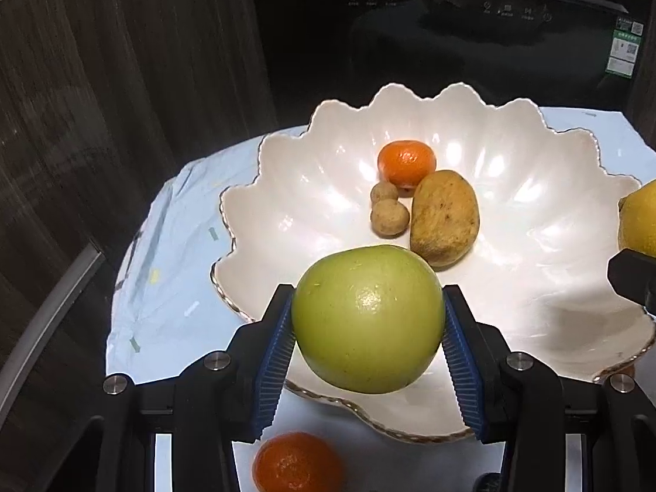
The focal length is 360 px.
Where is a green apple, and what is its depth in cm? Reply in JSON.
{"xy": [366, 309], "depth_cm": 8.9}
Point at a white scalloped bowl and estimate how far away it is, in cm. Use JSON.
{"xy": [532, 275], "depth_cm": 23.3}
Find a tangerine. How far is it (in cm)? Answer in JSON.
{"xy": [298, 473], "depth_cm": 12.9}
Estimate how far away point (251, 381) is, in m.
0.07
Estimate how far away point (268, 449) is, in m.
0.14
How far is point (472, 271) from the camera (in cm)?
24.1
